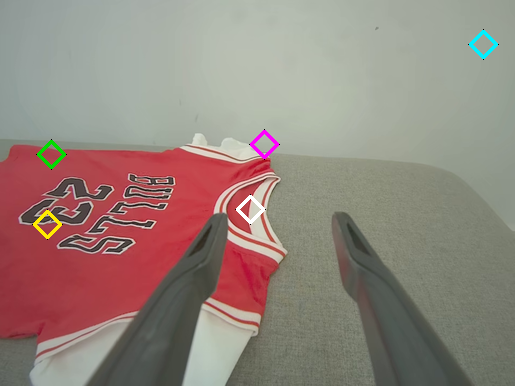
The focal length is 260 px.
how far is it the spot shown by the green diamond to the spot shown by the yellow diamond roughly 19 centimetres
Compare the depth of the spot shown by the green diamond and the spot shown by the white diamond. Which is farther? the spot shown by the green diamond
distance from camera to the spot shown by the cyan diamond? roughly 45 centimetres
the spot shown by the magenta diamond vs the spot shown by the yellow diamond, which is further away the spot shown by the magenta diamond
